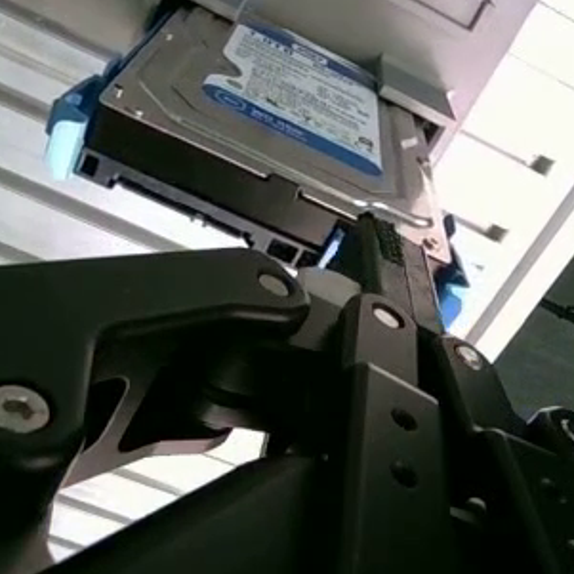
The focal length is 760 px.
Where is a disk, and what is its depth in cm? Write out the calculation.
Location: (271, 111)
Edge pixels: (118, 75), (437, 210)
Apparent size = √((437 − 118)² + (210 − 75)²) = 346 px
True size ≈ 9.8 cm
Depth = focal length × true size / apparent size = 760 × 9.8 / 346 = 21.5 cm
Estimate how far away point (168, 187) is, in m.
0.196
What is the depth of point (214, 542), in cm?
7.3
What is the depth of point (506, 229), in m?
0.372
